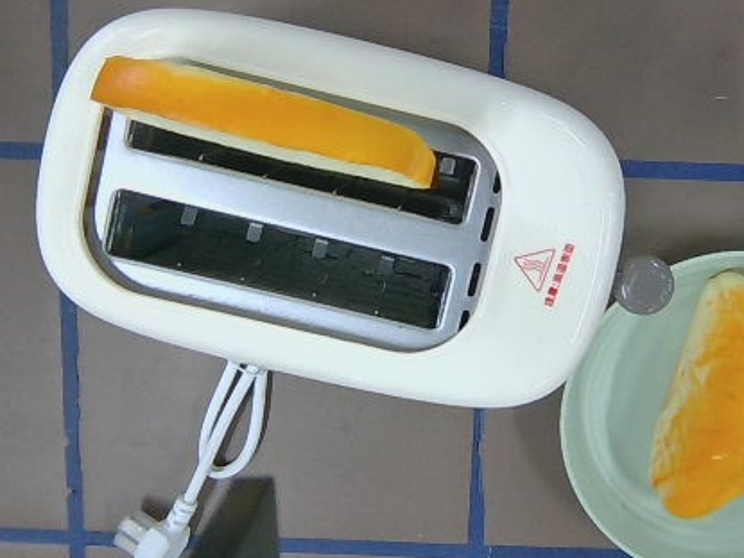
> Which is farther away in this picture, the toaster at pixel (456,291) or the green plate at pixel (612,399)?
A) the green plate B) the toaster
A
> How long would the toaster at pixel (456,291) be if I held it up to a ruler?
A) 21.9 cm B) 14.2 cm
A
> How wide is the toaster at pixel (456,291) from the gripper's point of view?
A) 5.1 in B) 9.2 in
A
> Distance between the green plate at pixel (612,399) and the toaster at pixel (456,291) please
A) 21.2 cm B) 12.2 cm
A
